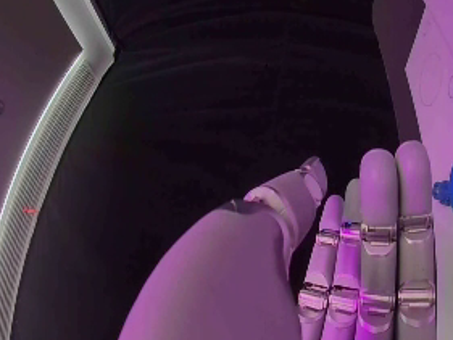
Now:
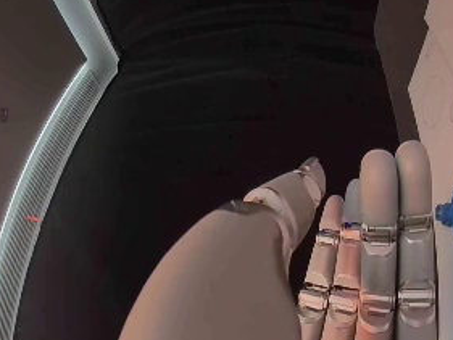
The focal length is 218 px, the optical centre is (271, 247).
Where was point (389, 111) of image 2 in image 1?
[388, 98]
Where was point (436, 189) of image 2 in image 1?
[433, 168]
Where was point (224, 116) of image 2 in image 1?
[221, 103]
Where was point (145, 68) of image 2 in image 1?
[142, 57]
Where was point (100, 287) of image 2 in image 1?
[96, 276]
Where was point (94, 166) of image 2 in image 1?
[90, 156]
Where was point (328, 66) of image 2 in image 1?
[325, 52]
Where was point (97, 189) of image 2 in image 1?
[93, 178]
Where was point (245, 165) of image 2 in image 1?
[241, 151]
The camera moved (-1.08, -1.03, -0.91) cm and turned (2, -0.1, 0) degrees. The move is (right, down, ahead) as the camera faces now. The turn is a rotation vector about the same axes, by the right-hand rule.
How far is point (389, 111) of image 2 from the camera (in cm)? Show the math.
In image 1: (388, 98)
Lens distortion: too large to triangulate
Depth ≈ 71.6 cm
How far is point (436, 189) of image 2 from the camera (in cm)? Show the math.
In image 1: (433, 168)
Lens distortion: too large to triangulate
Depth ≈ 22.8 cm
